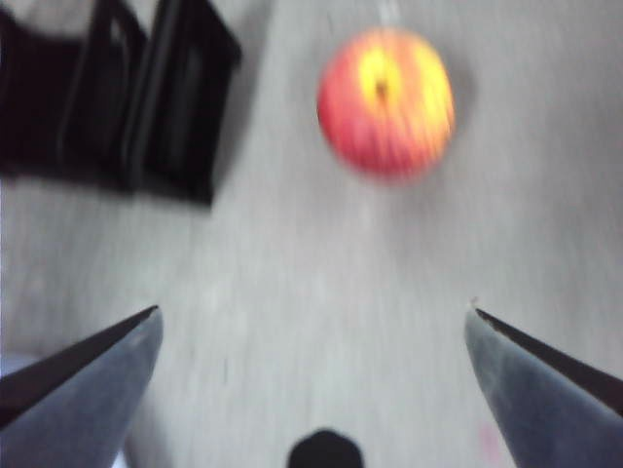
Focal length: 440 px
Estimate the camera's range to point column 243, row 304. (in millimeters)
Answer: Around 290 millimeters
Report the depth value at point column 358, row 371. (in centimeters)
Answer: Around 26.7 centimeters
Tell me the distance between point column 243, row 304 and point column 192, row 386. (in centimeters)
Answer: Around 6.2 centimeters
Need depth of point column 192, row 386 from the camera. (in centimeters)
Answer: Around 28.8 centimeters
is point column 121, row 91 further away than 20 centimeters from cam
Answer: Yes
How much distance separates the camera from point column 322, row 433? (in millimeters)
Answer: Around 266 millimeters
